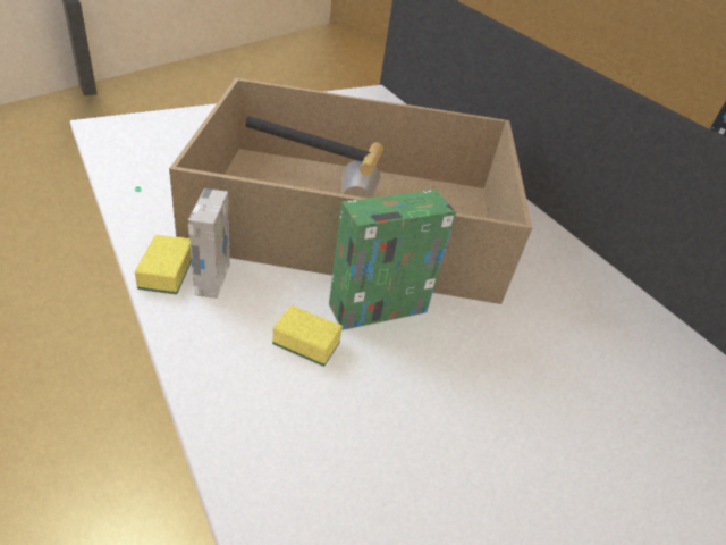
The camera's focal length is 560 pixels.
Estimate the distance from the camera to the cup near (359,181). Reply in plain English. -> The camera sees the cup near (359,181) at a depth of 114.1 cm.
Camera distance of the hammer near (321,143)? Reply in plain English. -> The hammer near (321,143) lies at roughly 116.8 cm from the camera.
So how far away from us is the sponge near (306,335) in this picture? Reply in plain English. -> Judging by eye, the sponge near (306,335) is 85.4 cm from the camera.
